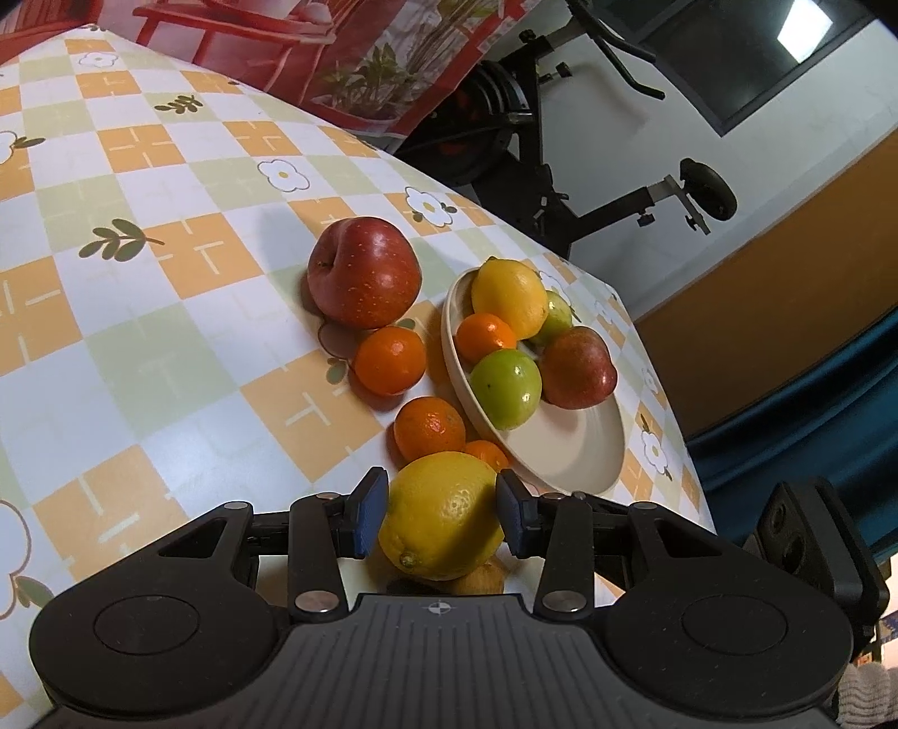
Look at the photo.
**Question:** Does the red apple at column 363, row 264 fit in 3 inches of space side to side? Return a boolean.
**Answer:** true

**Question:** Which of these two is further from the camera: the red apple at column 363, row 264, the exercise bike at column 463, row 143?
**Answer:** the exercise bike

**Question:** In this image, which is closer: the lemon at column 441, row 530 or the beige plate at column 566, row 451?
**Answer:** the lemon

